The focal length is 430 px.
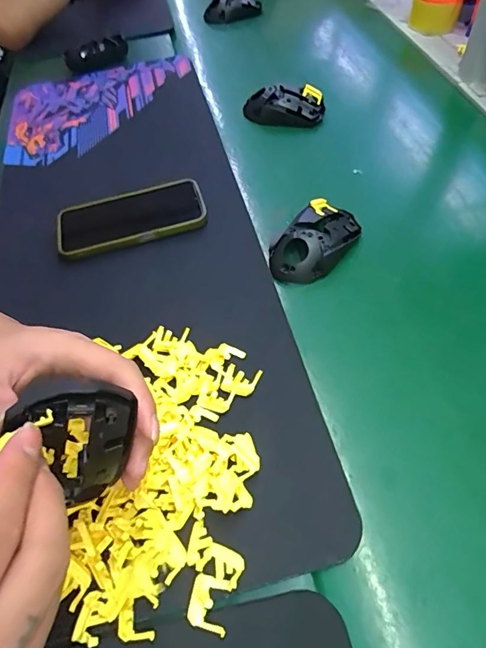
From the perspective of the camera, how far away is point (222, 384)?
0.367 metres

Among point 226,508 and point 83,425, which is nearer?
point 83,425

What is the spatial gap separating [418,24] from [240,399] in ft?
2.520

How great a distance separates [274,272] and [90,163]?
32.7 centimetres

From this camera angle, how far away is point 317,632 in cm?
26.7

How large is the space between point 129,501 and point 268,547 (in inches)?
4.08

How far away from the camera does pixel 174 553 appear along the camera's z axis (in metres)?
0.294

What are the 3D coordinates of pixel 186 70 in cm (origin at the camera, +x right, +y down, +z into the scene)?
(-9.3, -41.7, 70.5)

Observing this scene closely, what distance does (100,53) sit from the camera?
0.745 meters

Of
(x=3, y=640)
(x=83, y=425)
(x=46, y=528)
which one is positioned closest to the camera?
(x=3, y=640)

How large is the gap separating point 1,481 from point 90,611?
173 millimetres

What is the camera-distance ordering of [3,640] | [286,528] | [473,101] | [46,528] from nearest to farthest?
1. [3,640]
2. [46,528]
3. [286,528]
4. [473,101]

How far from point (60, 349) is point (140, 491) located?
0.121 meters

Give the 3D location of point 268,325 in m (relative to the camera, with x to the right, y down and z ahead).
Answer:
(0.025, 0.001, 0.423)

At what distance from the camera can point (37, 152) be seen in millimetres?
604

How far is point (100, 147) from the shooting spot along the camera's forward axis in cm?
60.7

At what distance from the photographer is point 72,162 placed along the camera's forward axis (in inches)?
23.29

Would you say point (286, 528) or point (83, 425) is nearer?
point (83, 425)

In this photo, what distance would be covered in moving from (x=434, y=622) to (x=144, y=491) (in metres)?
0.235

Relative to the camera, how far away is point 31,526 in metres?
0.161

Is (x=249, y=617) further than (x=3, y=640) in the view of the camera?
Yes

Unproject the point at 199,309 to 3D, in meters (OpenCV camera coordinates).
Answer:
(-0.047, -0.016, 0.463)

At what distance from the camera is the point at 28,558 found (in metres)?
0.153
